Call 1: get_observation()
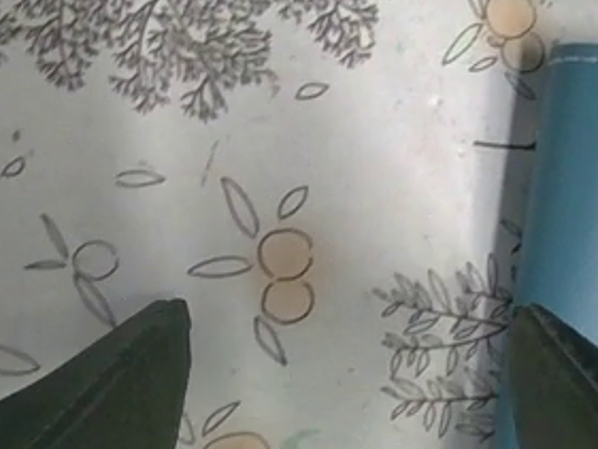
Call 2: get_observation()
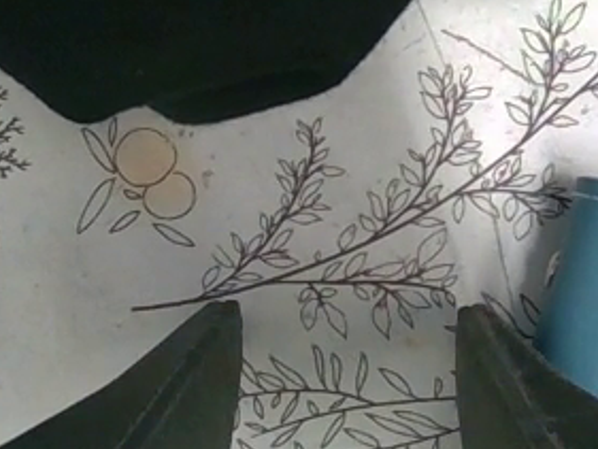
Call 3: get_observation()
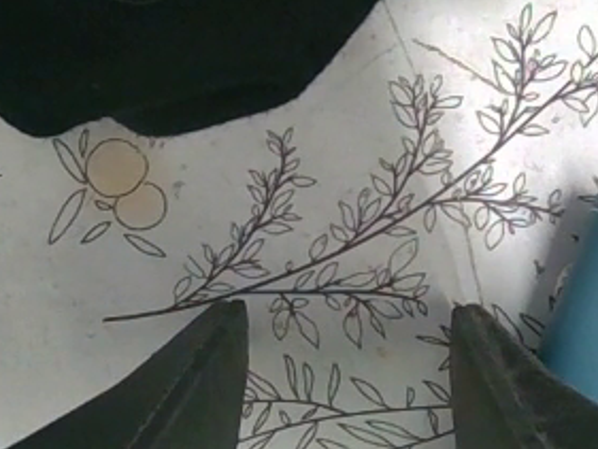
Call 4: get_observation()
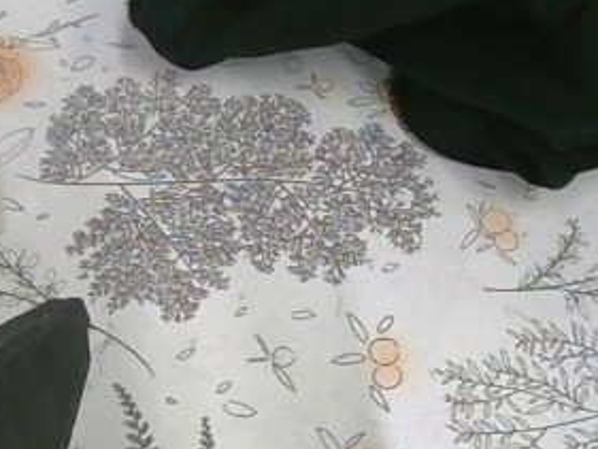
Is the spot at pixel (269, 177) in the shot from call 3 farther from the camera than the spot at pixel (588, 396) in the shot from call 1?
yep
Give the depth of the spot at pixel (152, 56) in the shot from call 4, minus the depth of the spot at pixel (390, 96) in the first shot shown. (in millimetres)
163 mm
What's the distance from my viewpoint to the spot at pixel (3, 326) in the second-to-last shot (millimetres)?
~155 mm
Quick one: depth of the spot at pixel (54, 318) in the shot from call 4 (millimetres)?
~141 mm
